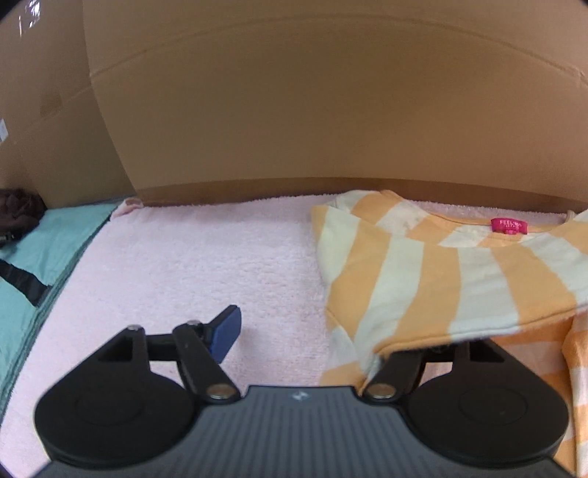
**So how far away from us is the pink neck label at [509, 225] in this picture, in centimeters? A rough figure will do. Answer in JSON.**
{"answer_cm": 19}

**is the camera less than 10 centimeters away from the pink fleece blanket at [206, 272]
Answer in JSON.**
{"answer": false}

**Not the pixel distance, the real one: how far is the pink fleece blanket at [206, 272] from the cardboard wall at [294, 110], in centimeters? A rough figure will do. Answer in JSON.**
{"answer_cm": 14}

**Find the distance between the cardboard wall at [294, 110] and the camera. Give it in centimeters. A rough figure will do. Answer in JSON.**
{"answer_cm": 20}

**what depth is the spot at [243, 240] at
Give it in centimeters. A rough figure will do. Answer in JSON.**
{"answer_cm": 22}

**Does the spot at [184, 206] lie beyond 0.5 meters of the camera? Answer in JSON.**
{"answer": false}

